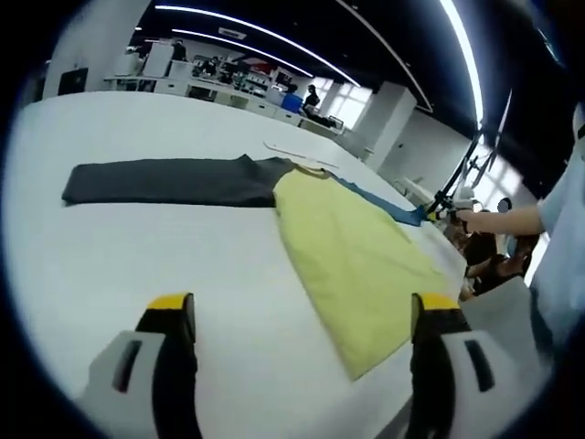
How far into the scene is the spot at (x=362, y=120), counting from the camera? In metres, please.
roughly 4.081 m
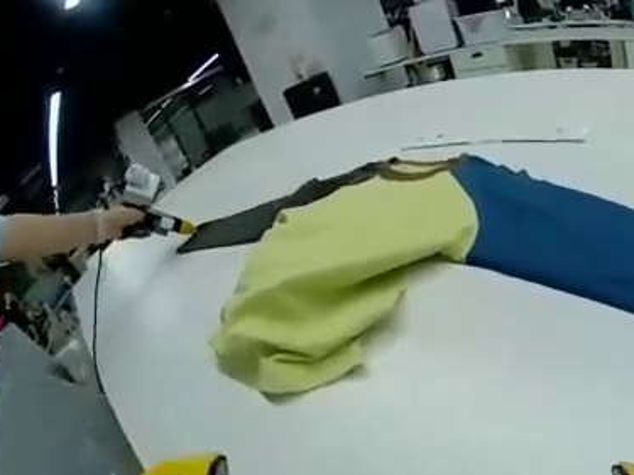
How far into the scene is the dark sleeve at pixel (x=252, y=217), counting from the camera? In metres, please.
roughly 0.629 m
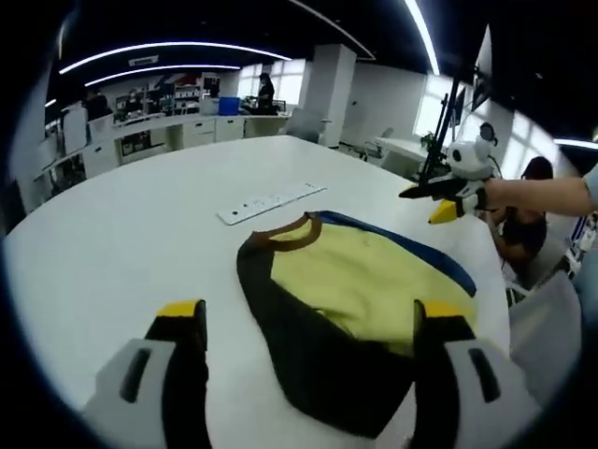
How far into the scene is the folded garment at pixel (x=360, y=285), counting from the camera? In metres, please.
roughly 0.244 m
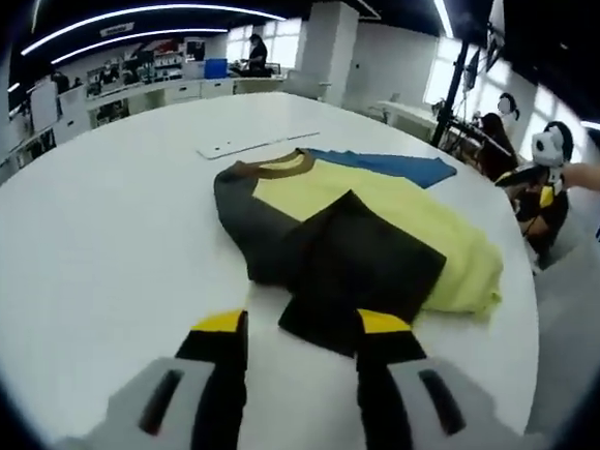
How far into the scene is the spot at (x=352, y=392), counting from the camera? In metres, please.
roughly 0.109 m
